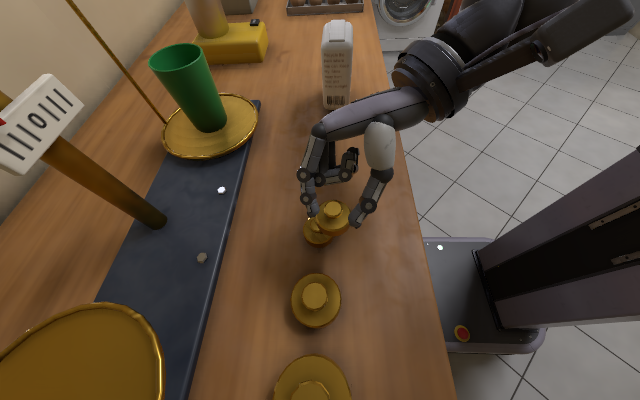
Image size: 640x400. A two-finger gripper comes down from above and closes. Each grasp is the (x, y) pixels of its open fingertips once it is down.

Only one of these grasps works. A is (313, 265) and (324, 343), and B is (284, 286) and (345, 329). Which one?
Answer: B

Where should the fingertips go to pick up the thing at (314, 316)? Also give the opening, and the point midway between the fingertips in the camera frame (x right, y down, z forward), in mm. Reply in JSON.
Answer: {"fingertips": [[278, 297], [356, 305]], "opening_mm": 89, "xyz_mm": [-4, 116, 265]}

